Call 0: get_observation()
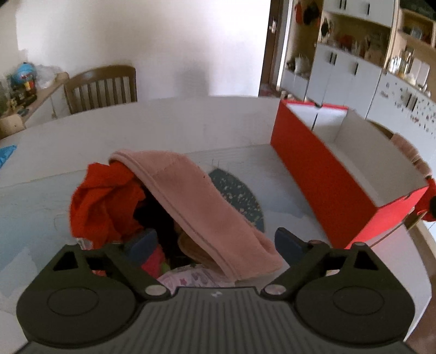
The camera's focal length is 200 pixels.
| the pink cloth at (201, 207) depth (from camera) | 8.1 inches. |
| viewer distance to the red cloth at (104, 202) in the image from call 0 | 6.0 inches. |
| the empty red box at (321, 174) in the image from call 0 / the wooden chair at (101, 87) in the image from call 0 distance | 48.5 inches. |
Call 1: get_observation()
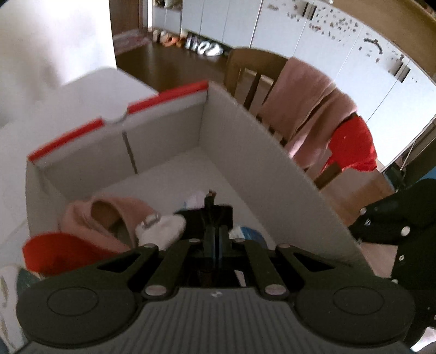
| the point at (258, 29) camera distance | 56.2 inches. |
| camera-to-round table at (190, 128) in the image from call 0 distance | 18.5 inches. |
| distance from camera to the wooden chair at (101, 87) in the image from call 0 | 38.8 inches. |
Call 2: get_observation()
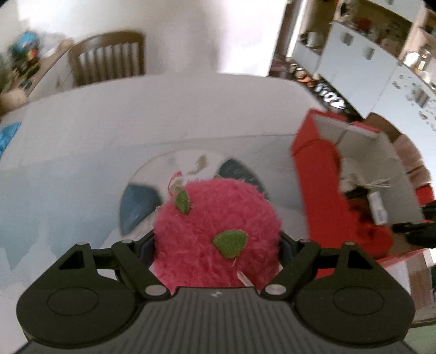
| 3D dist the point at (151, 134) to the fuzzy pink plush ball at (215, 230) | 13.4 inches. |
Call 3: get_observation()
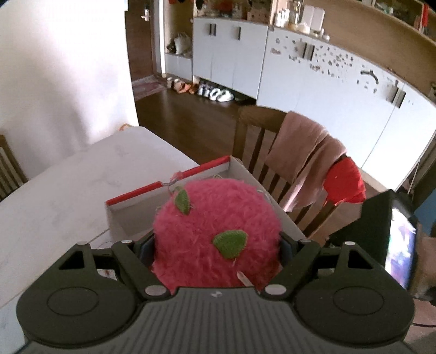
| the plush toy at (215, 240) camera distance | 4.2 inches. |
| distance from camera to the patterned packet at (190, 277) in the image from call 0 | 7.7 inches. |
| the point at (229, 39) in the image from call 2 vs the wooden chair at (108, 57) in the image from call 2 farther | The point at (229, 39) in the image from call 2. |
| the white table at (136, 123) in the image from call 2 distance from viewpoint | 16.3 inches. |
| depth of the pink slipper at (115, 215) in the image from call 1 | 7.6 inches. |
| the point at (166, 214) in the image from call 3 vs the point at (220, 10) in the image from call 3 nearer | The point at (166, 214) in the image from call 3. |
